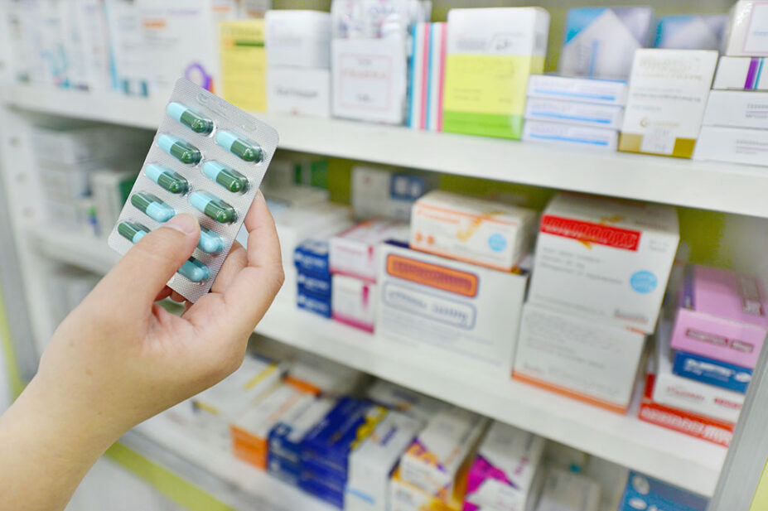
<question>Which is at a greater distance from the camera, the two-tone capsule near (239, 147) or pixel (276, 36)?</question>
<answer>pixel (276, 36)</answer>
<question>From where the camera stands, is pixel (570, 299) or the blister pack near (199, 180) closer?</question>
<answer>the blister pack near (199, 180)</answer>
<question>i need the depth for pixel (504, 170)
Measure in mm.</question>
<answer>327 mm</answer>
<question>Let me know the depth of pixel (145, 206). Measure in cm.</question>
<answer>28.1 cm</answer>
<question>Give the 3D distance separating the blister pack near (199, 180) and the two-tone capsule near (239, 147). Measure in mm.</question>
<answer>26 mm</answer>
